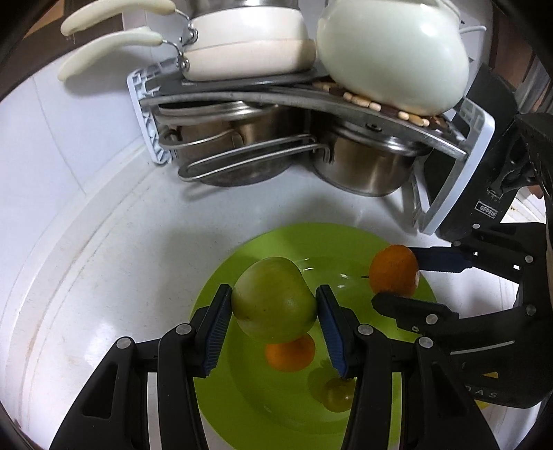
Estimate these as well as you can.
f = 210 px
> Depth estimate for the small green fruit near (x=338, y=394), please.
The camera is 10.8 centimeters from the small green fruit near (x=338, y=394).
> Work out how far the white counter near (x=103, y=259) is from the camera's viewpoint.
Roughly 20.1 centimeters from the viewpoint.
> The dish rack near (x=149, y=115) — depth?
22.1 centimeters or so.
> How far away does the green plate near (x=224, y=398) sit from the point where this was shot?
The depth is 11.7 centimeters.
